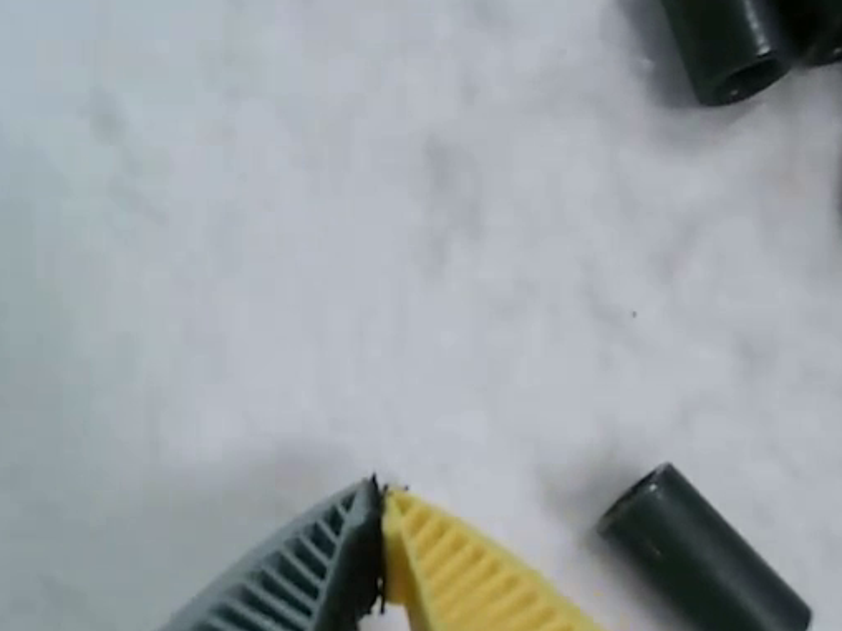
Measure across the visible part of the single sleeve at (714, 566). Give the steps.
Physical size: about 1.6 cm
Endpoints: (674, 605), (744, 538)
Size in the image = sqrt((744 - 674)^2 + (605 - 538)^2) = 97 px
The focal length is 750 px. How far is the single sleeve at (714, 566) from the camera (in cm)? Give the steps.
Distance = focal length * physical size / size in the image = 750 * 1.6 / 97 = 12.4 cm
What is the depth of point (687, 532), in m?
0.124
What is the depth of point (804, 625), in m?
0.121
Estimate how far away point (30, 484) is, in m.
0.151
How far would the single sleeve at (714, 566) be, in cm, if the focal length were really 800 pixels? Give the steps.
Distance = focal length * physical size / size in the image = 800 * 1.6 / 97 = 13.2 cm
